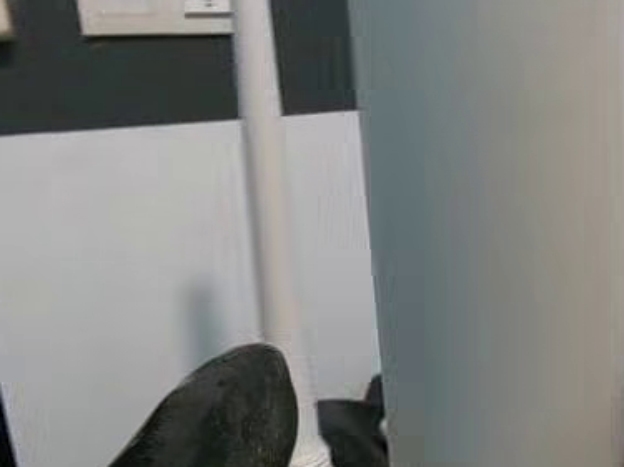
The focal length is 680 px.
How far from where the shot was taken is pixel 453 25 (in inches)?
2.71

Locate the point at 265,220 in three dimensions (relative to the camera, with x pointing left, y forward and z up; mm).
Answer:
(33, 492, 9)

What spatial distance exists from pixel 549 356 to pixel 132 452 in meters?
0.046

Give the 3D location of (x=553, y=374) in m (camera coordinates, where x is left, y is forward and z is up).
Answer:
(-0.027, 0.072, -0.016)

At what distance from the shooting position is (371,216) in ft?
0.267

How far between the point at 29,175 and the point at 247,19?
30.0 cm

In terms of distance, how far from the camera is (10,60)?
0.632 metres

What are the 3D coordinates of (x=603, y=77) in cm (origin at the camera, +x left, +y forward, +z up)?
(-3.1, 7.0, 1.7)

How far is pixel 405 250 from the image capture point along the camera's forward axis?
0.076 m

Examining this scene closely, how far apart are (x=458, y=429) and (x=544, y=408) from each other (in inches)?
0.40

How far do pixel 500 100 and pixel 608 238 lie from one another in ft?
0.065

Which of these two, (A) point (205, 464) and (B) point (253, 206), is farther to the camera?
(B) point (253, 206)

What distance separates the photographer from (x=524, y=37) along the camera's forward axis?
0.068 metres

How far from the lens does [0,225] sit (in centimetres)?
64.8

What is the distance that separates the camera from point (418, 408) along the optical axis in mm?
80

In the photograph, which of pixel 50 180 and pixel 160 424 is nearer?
pixel 160 424

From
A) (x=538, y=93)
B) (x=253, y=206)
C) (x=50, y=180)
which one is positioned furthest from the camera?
(x=50, y=180)

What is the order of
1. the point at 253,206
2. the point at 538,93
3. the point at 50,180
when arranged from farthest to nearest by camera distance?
the point at 50,180, the point at 253,206, the point at 538,93

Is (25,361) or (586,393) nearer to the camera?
(586,393)

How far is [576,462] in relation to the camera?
7.5cm

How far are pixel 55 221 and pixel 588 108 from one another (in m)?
0.653

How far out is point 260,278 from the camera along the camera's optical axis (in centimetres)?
50.2

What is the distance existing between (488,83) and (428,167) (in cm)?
1.1
